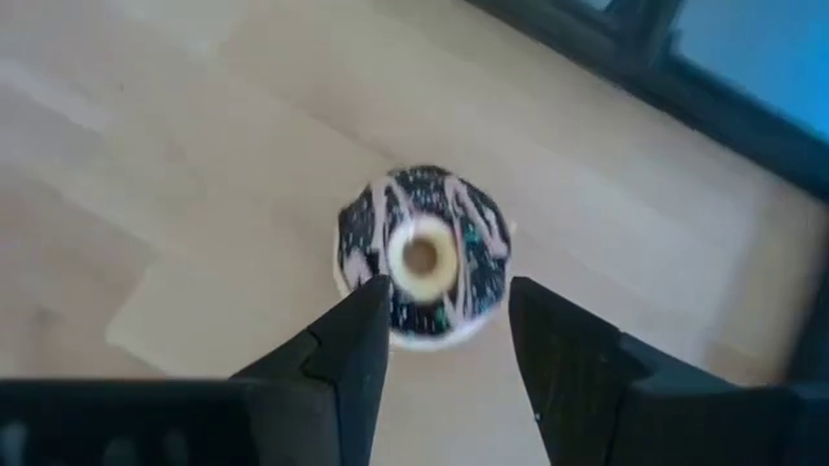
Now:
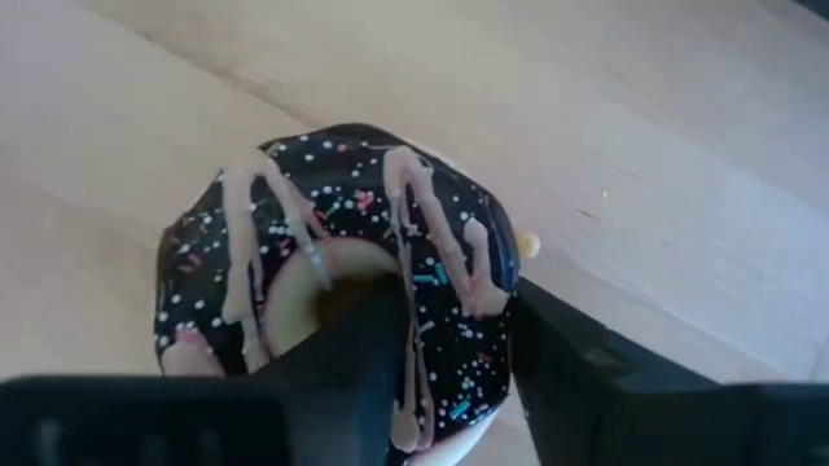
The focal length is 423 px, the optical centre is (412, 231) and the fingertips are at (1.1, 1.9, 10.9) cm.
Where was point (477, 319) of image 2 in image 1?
[496, 258]
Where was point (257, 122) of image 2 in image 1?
[368, 160]
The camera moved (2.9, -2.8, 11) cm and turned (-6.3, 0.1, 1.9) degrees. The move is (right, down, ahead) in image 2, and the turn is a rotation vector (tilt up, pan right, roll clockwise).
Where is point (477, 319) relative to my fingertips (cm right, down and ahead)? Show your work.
In image 1: (496, 258)
Lens distortion: small
Without the rotation = (496, 258) rotated by (6.3, -0.1, -1.9) degrees = (495, 209)
Shift in y = 209 - 319 = -110 px
Pixels from centre = 209 - 231 = -22 px
Depth = (focal length × move down - pixels from centre × move ahead) / shift = (423 × (-2.8) - (-22) × 11) / (-110) = (-1184.4 - (-242)) / (-110) = -942.4 / (-110) = 8.6 cm
Right of the camera = (x - centre x) × depth / focal length = (477 - 412) × 8.6 / 423 = 1.3 cm
Down from the camera = (y - centre y) × depth / focal length = (319 - 231) × 8.6 / 423 = 1.8 cm
From the fingertips = (right, down, depth) - fingertips = (1.3, 1.8, 8.6) - (1.1, 1.9, 10.9) = (0.2, -0.1, -2.3) cm
If I closed now, would that point be between the fingertips? yes
